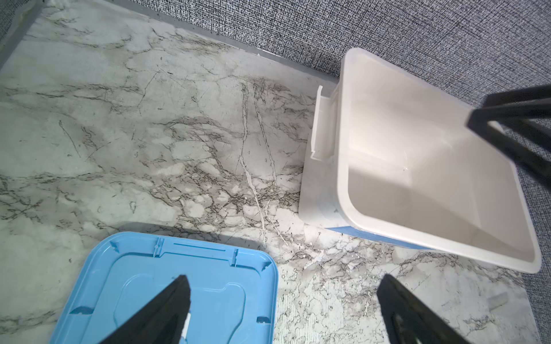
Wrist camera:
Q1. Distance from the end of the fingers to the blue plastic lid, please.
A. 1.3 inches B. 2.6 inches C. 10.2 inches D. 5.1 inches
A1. C. 10.2 inches

